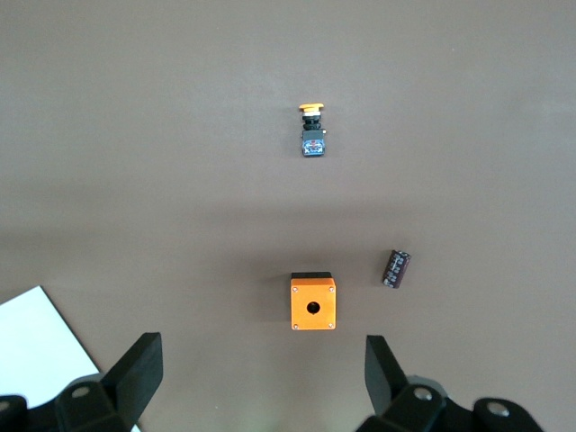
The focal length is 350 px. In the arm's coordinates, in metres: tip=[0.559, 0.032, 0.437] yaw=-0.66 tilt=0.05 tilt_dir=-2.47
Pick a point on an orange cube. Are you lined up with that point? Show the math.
Orange cube: pixel (311, 301)
Spot straight below the gripper: (284, 210)
Offset right in the image ≈ 0.043 m
Offset up in the image ≈ -0.143 m
Image right, in the arm's axes = (cos(yaw), sin(yaw)) = (cos(-0.66), sin(-0.66)) = (0.790, -0.613)
Image up, in the arm's axes = (-sin(yaw), cos(yaw)) = (0.613, 0.790)
Move = offset right × image right + offset up × image up = 0.043 × (0.790, -0.613) + (-0.143) × (0.613, 0.790) = (-0.054, -0.139) m
New position = tip + move = (0.559, 0.032) + (-0.054, -0.139) = (0.505, -0.107) m
Distance to move = √((-0.054)² + (-0.139)²) = 0.149 m
Lined up (within 0.02 m)? 0.149 ≥ 0.02, so no
